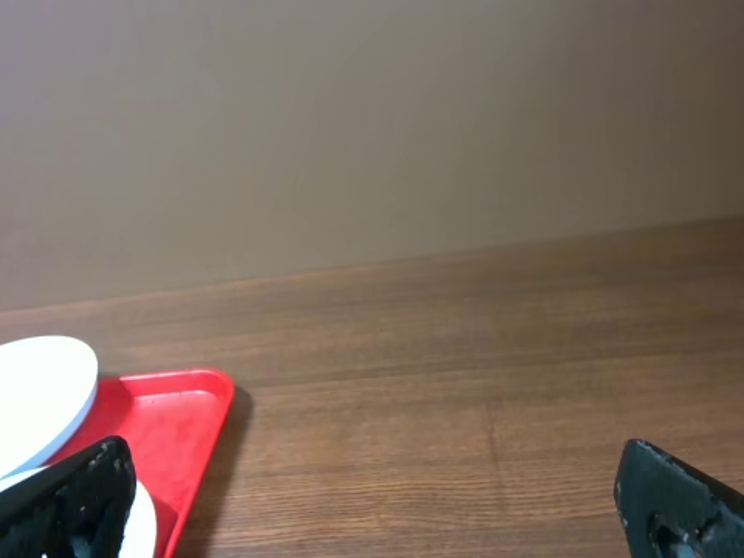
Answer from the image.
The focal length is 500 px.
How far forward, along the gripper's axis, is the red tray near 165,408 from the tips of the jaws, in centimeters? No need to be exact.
~26 centimeters

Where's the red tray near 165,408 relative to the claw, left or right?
left

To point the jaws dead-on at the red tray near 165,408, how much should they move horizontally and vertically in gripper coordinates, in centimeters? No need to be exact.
18 centimeters left and 20 centimeters down

